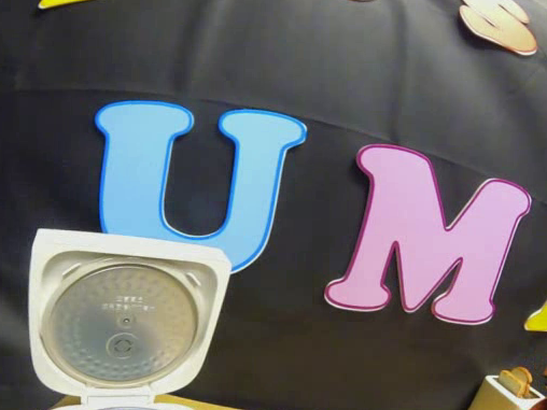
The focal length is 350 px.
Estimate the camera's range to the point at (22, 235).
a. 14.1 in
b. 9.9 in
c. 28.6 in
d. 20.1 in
d.
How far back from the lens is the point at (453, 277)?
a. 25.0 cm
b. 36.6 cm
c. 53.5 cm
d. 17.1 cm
c.
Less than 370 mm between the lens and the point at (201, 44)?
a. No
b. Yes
a.
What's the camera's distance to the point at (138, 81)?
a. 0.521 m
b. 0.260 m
a.
